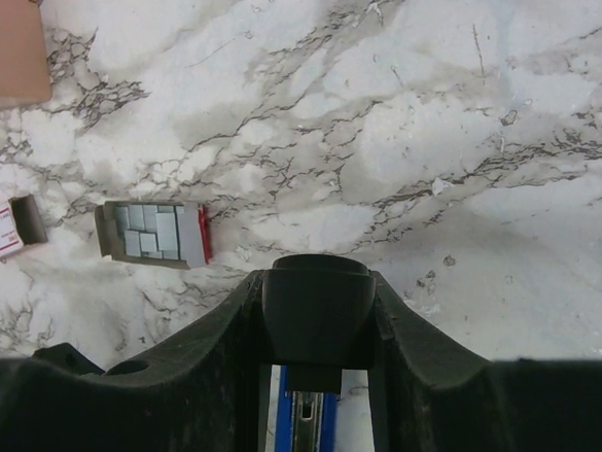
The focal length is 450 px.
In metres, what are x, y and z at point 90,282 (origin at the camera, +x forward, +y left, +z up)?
(0.341, 0.155, -0.042)

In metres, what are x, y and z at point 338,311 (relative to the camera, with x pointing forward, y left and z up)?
(0.112, -0.009, -0.021)

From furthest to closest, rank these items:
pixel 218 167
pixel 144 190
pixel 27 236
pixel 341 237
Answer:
1. pixel 27 236
2. pixel 144 190
3. pixel 218 167
4. pixel 341 237

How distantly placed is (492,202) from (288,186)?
0.108 meters

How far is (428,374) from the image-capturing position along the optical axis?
63mm

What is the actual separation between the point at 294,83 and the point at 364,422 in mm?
193

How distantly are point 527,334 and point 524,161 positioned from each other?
0.082 meters

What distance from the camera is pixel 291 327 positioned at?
112mm

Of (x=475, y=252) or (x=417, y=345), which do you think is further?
(x=475, y=252)

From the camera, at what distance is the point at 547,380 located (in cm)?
3.2

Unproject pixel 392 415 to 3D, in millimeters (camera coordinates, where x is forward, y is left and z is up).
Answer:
(81, -17, -35)

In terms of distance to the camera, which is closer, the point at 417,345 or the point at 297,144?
the point at 417,345

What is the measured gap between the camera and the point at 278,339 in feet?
0.370

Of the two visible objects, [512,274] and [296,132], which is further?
[296,132]

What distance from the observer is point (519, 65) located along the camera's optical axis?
18.7 cm

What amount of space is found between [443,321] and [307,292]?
13.4 centimetres

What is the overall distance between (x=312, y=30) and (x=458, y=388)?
21.9 centimetres

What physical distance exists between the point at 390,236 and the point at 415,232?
1.3 cm

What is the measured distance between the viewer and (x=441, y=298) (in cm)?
22.0

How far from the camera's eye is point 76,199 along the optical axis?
332 mm

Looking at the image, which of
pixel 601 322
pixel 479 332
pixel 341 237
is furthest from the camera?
pixel 341 237

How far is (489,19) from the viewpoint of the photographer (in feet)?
0.621

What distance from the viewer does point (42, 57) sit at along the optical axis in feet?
1.042
